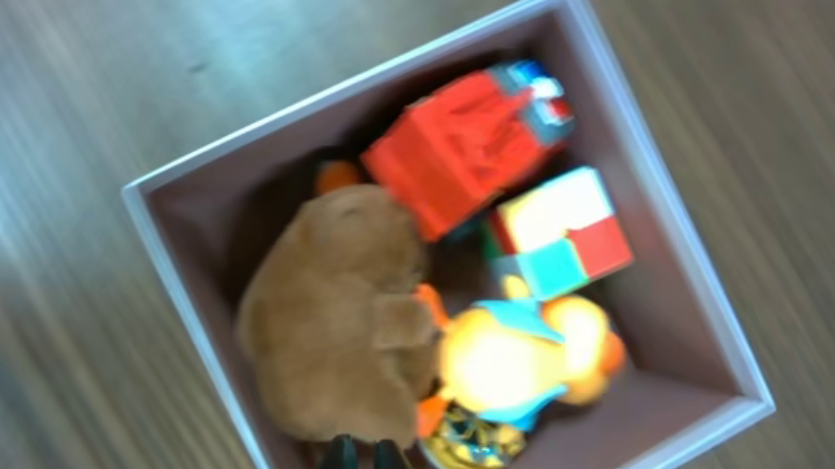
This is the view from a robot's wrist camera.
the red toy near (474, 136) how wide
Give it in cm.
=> 4.7 cm
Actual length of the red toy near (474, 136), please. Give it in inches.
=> 3.4 in
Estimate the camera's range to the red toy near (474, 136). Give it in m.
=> 0.198 m
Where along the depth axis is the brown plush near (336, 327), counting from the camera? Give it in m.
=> 0.204 m
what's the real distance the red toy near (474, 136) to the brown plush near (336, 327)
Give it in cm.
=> 9.4 cm
